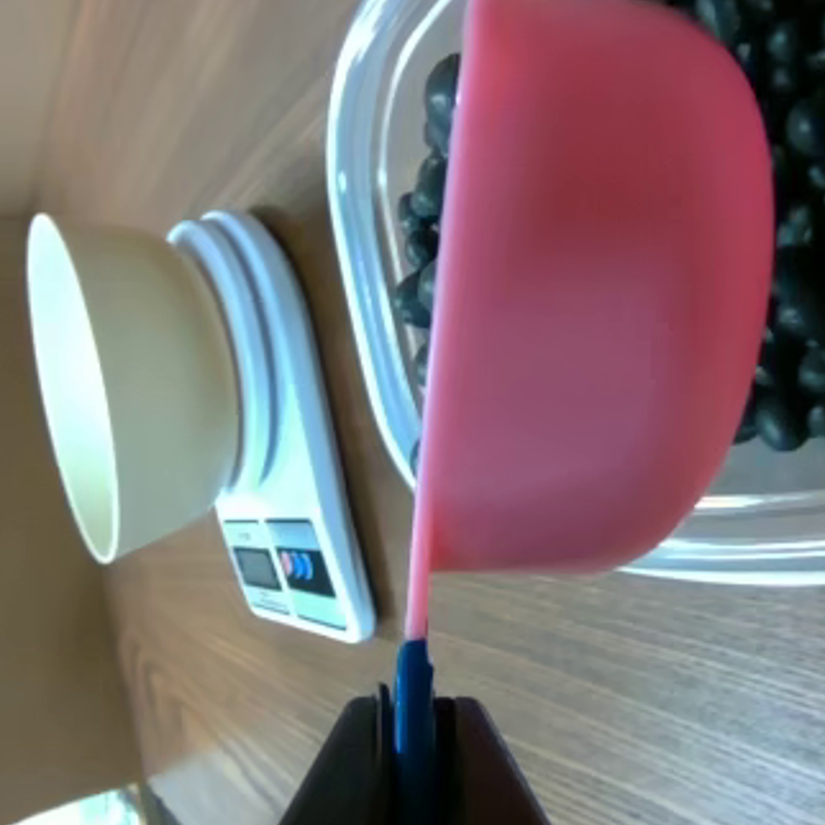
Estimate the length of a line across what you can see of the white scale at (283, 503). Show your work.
Real size: about 21.2 cm
Opposite edges: (218, 214), (311, 632)
Apparent size = sqrt((311 - 218)^2 + (632 - 214)^2) = 428 px
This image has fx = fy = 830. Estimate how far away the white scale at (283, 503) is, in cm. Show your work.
Depth = focal length * real size / apparent size = 830 * 21.2 / 428 = 41.1 cm
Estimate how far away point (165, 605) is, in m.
0.793
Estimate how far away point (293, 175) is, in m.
0.381
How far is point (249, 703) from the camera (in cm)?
61.0
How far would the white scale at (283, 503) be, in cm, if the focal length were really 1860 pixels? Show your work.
Depth = focal length * real size / apparent size = 1860 * 21.2 / 428 = 92.1 cm
